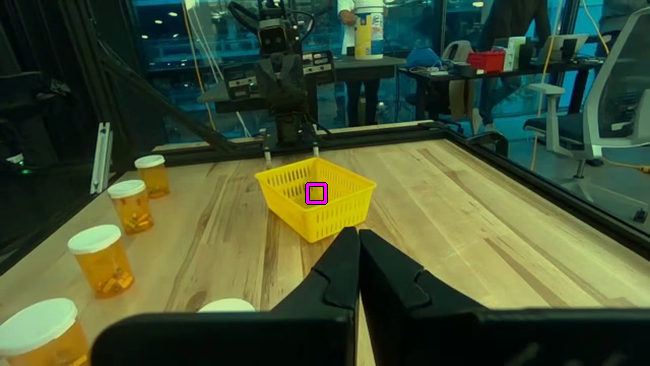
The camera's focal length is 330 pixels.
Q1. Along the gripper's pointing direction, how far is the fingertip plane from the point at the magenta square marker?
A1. Approximately 40.2 centimeters

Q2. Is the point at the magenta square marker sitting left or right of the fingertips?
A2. Left

